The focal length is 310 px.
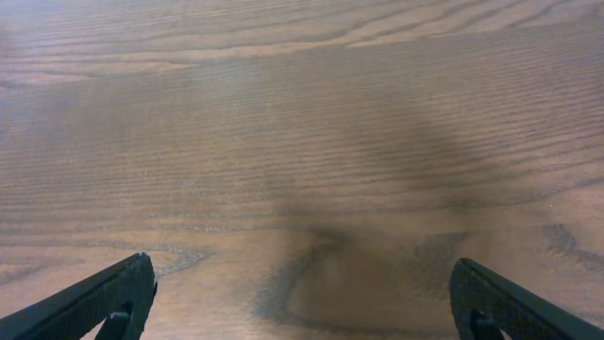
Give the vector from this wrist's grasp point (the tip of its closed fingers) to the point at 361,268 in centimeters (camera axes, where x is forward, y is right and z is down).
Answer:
(8.4, 3.7, 2.4)

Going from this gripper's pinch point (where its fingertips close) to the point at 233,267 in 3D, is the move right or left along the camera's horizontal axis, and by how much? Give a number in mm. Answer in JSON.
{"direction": "left", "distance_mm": 40}

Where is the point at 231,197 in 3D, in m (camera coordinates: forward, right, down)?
(0.212, -0.047, 0.020)

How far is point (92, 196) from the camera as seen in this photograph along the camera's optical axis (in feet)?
0.737

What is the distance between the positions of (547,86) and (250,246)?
0.251 m

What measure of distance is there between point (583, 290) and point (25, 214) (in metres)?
0.359

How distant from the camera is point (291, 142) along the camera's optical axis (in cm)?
23.1

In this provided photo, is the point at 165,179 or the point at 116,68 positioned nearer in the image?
the point at 165,179

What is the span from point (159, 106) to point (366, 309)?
8.97 inches

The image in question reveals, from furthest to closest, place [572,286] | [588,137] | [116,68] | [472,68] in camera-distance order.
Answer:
[116,68] > [472,68] > [588,137] > [572,286]

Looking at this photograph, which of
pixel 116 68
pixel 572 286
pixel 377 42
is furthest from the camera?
pixel 116 68

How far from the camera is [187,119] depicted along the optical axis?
0.254 metres

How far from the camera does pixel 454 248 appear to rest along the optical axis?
0.179 metres

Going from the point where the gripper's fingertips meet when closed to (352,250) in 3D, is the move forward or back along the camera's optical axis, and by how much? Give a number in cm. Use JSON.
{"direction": "forward", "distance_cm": 9.0}

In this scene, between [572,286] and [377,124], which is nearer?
[572,286]

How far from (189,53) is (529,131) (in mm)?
296

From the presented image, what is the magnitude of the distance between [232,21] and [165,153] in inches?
6.57

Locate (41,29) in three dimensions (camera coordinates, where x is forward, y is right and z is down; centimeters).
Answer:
(34.9, -29.7, -16.0)

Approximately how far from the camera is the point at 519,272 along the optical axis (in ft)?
0.554

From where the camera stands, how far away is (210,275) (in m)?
0.186

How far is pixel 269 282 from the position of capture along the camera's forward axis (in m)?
0.180

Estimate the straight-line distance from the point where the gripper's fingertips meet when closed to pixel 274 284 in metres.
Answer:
0.092

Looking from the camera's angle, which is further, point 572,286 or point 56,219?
point 56,219

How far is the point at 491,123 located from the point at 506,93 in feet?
0.113

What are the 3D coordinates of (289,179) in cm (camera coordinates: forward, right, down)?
(21.4, -0.7, 0.8)

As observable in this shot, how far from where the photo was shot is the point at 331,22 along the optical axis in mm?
300

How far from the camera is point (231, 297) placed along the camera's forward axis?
0.586 feet
